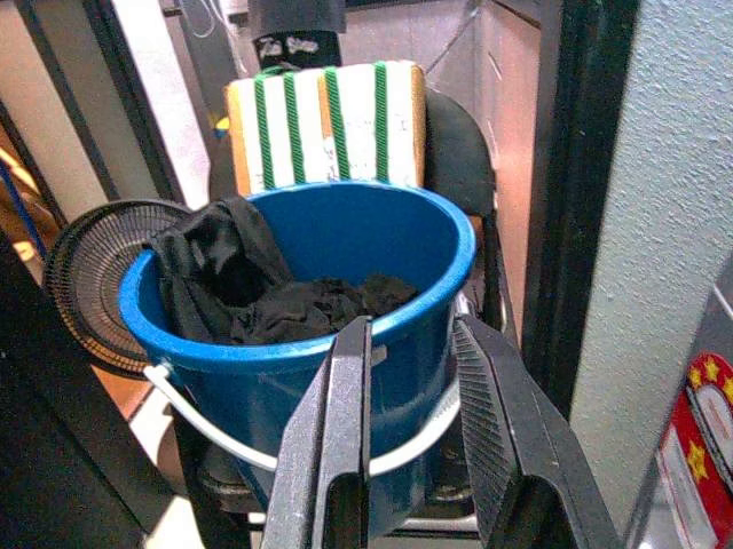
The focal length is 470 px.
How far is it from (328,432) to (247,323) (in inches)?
17.04

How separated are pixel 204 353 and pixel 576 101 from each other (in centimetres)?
30.9

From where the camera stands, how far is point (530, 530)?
0.070 metres

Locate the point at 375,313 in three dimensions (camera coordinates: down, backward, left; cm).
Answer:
(5.0, -52.5, -0.9)

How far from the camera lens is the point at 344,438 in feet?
0.236

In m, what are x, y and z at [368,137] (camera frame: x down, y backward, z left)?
(-0.174, -0.609, -0.002)

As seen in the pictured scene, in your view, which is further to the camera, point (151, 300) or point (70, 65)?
point (70, 65)

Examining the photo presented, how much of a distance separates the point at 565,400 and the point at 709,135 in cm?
26.3

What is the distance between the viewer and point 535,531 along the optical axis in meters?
0.070

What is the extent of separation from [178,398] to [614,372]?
15.07 inches

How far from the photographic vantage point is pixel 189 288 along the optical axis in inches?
18.29

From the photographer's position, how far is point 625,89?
30.9 cm

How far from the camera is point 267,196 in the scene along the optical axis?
0.585 meters

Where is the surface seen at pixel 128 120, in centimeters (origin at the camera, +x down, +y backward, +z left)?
(-39.8, -122.6, 63.2)

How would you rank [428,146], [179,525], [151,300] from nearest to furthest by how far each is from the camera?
[151,300], [428,146], [179,525]

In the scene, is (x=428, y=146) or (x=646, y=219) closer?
(x=646, y=219)

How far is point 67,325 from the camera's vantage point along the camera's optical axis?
0.786 metres

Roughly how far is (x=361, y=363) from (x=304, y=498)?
28mm

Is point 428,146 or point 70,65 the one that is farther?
point 70,65

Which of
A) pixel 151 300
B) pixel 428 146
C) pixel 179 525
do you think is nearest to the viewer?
pixel 151 300

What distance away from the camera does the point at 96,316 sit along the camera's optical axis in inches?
31.37

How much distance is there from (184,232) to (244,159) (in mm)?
200

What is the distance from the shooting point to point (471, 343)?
98 millimetres
